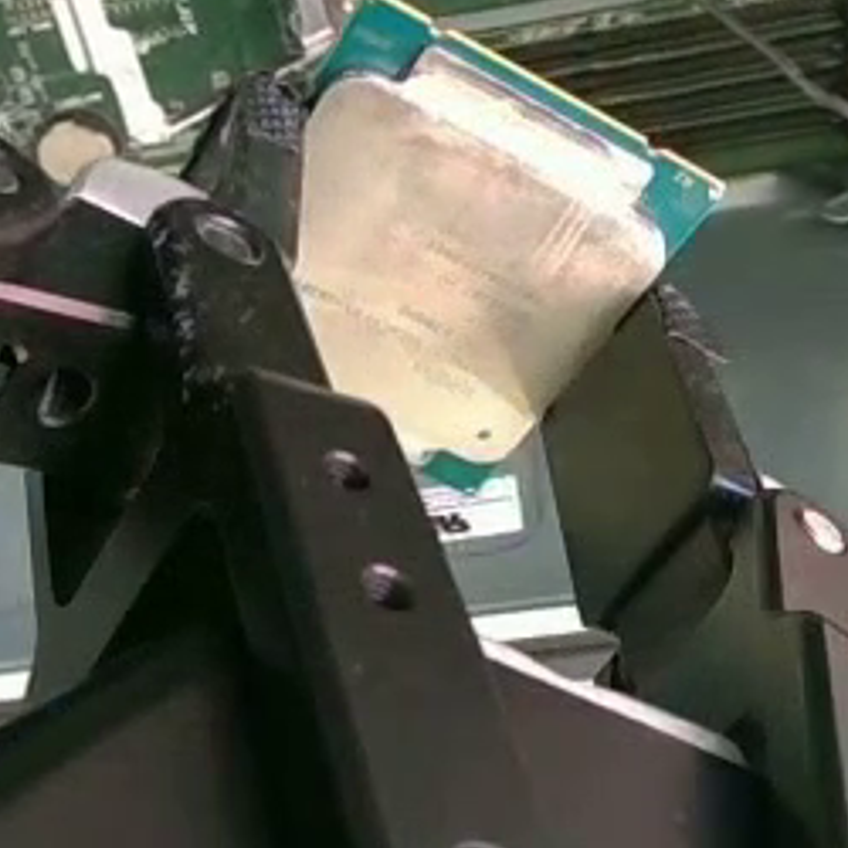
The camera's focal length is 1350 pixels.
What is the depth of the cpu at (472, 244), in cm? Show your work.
Physical size ~ 4.3 cm
Opposite edges: (301, 100), (593, 347)
Size in the image = sqrt((593 - 301)**2 + (347 - 100)**2) = 382 px
Depth = focal length * physical size / size in the image = 1350 * 4.3 / 382 = 15.2 cm
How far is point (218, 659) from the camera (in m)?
0.077
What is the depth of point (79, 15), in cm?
27.6
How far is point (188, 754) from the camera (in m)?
0.070
